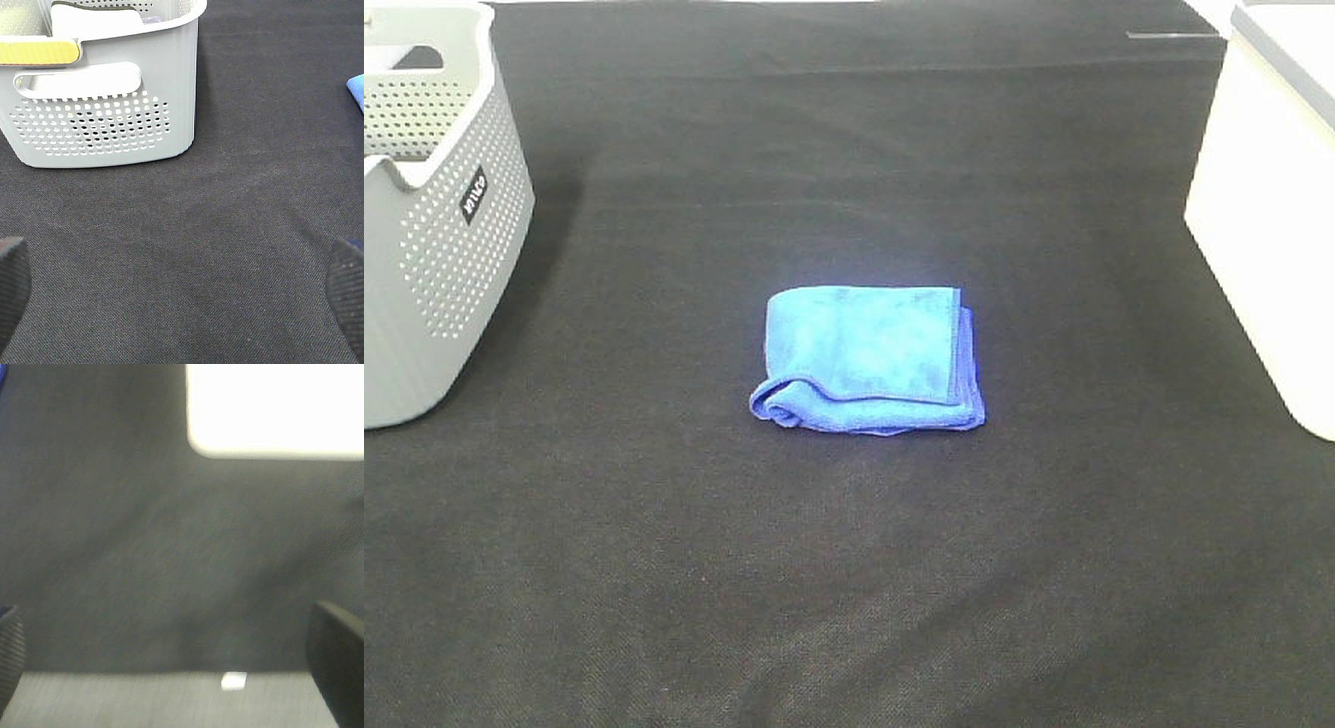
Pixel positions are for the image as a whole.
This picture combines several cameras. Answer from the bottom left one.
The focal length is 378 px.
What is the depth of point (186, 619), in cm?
34.1
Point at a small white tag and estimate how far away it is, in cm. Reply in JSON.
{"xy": [232, 681], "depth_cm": 32.0}
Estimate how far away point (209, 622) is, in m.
0.339
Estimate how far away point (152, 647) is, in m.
0.332
